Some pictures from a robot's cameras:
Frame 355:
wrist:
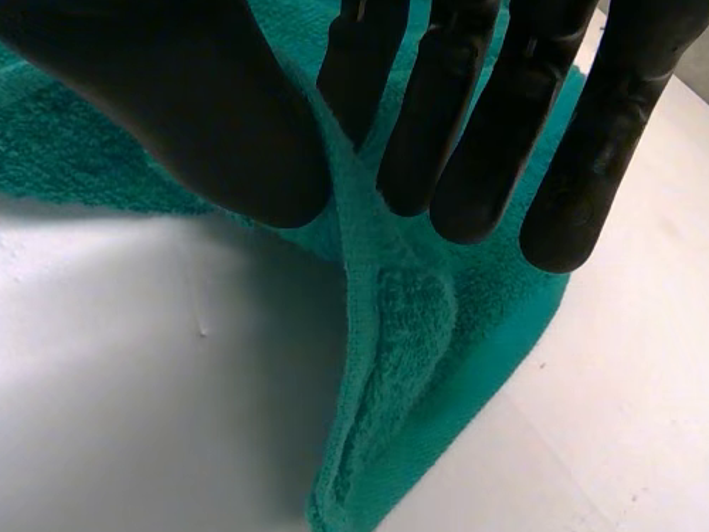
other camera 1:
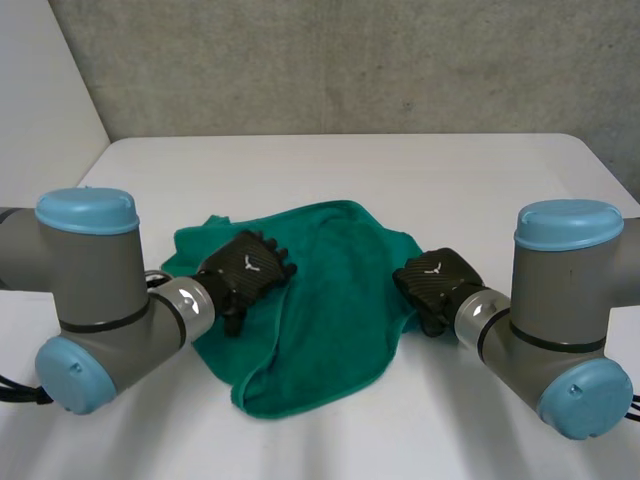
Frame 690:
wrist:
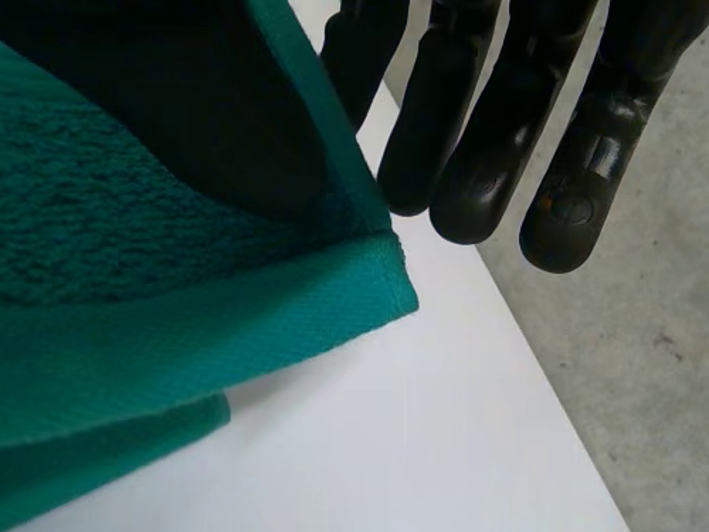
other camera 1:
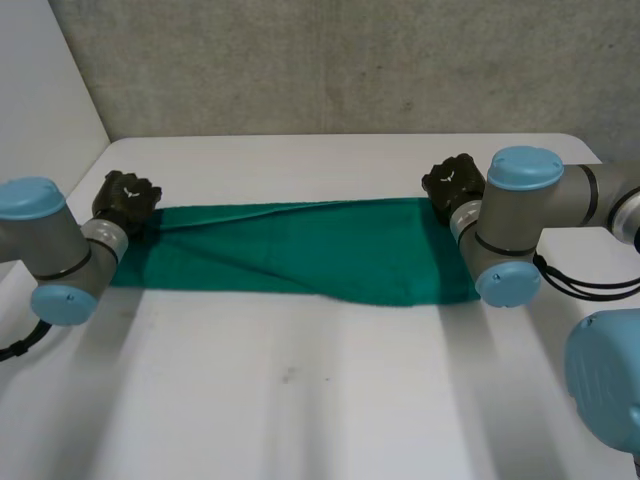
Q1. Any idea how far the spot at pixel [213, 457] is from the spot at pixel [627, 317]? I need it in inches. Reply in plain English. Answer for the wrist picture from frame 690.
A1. The estimated distance from the spot at pixel [627, 317] to the spot at pixel [213, 457] is 16.4 inches.

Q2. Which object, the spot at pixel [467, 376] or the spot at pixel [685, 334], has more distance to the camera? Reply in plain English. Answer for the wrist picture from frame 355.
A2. Given the spot at pixel [467, 376] and the spot at pixel [685, 334], the farther one from the lens is the spot at pixel [685, 334].

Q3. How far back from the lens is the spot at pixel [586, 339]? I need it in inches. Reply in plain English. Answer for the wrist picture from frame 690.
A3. Looking through the camera, the spot at pixel [586, 339] is about 19.5 inches away.

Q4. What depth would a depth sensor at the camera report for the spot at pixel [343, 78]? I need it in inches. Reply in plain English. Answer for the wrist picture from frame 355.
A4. The range from the camera to the spot at pixel [343, 78] is 5.6 inches.

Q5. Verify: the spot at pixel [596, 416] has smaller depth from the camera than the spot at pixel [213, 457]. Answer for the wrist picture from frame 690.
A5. no

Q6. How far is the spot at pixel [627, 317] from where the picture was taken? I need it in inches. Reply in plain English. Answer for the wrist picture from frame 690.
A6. The spot at pixel [627, 317] has a depth from the camera of 18.8 inches.

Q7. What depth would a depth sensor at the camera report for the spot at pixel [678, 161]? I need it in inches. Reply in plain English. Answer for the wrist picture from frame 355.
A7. The spot at pixel [678, 161] lies at roughly 15.5 inches from the camera.

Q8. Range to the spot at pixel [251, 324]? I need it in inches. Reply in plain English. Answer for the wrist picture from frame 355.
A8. The estimated depth of the spot at pixel [251, 324] from the camera is 6.1 inches.

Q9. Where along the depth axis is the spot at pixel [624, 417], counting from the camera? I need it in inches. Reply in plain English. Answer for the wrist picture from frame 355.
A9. The camera is separated from the spot at pixel [624, 417] by 7.7 inches.

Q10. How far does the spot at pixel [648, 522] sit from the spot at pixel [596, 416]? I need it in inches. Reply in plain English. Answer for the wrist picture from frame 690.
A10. The distance separating the spot at pixel [596, 416] and the spot at pixel [648, 522] is roughly 4.3 inches.

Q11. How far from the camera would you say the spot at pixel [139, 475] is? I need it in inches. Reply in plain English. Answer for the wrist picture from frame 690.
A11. The camera sees the spot at pixel [139, 475] at a depth of 5.9 inches.

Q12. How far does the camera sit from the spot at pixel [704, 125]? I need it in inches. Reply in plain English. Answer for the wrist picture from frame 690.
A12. The scene depth at the spot at pixel [704, 125] is 16.8 inches.

